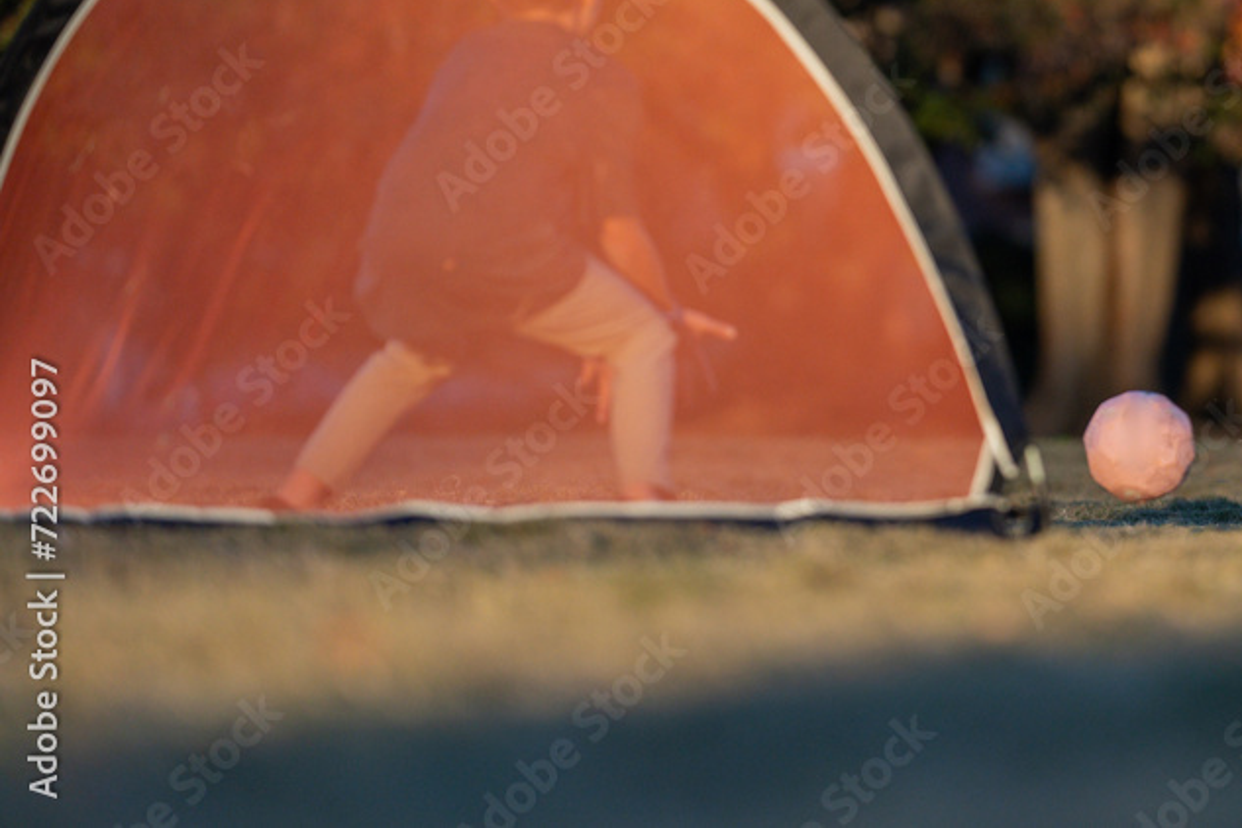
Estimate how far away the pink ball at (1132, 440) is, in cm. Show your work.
Edge pixels: (1083, 446), (1195, 446)
Physical size ~ 30.2 cm
Apparent size = 1195 - 1083 = 112 px
Focal length ~ 4070 px
Distance from the camera = focal length * physical size / apparent size = 4070 * 30.2 / 112 = 1097.4 cm
